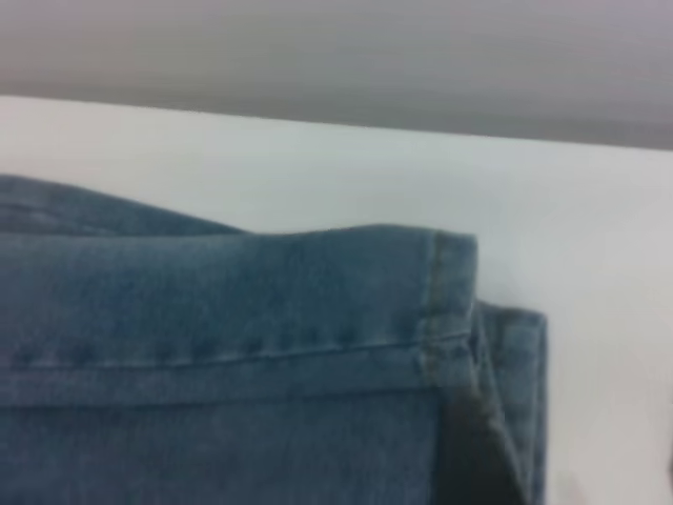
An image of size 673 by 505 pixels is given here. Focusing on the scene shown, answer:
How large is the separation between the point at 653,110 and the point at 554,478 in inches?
14.32

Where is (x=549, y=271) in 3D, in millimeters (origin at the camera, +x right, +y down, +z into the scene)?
(103, 6, 303)

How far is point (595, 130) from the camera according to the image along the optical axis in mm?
408

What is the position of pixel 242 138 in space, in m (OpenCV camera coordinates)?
(-0.046, -0.063, 0.337)

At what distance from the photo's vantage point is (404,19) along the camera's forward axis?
352 millimetres

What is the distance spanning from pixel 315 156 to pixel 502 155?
3.88 inches

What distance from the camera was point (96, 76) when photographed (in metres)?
0.402

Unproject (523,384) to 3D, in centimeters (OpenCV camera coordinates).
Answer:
(7.5, 4.9, 25.1)

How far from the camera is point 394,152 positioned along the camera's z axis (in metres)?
0.333

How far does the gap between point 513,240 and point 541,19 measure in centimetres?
12.7

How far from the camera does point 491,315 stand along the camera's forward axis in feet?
0.880

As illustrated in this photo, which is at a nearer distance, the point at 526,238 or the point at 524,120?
the point at 526,238

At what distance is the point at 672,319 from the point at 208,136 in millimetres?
241

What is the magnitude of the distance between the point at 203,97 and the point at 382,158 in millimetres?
141

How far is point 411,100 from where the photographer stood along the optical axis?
392 mm

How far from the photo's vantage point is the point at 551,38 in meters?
0.355

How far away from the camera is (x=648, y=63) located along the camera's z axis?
364mm

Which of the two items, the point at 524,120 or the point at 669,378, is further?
the point at 524,120

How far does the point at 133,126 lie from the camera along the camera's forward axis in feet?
1.137

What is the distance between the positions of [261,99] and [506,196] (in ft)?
0.552

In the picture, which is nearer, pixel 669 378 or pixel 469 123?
pixel 669 378
